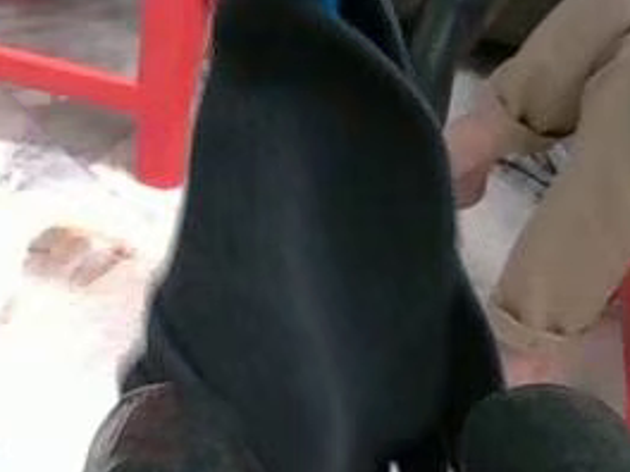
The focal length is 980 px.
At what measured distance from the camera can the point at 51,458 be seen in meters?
0.911

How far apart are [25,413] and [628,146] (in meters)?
0.634

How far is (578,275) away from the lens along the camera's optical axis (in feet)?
3.330

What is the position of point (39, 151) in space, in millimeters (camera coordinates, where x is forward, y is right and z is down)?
(1212, -341, -102)

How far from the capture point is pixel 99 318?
105.4 centimetres

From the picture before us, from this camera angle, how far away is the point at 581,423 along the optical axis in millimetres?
85

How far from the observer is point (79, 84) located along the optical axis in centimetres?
116.3

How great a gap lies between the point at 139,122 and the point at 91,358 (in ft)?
1.061

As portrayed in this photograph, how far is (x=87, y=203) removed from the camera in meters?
1.171

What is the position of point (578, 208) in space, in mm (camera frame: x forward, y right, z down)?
(979, 262, -24)

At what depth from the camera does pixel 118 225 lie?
116.6 cm

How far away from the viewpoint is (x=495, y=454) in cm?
8.9

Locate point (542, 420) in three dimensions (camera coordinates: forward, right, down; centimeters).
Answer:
(8.6, 2.1, 1.7)

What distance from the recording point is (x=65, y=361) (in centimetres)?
99.8
